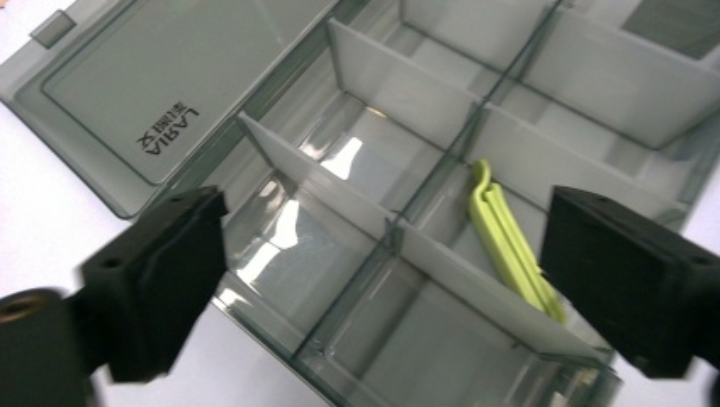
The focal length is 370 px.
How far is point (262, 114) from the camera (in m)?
0.138
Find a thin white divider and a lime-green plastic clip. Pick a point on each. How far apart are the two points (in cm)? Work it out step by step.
Thin white divider: at (381, 75), depth ≈ 14.0 cm
Lime-green plastic clip: at (493, 221), depth ≈ 13.4 cm
Offset across the image ≈ 6.9 cm
Depth offset = 14.0 - 13.4 = 0.6 cm
Distance = √(offset across the image² + depth offset²) = √(6.9² + 0.6²) = 6.9 cm
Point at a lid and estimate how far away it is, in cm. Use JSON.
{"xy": [131, 75], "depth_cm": 18.6}
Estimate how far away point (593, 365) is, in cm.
9.4
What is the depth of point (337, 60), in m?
0.149
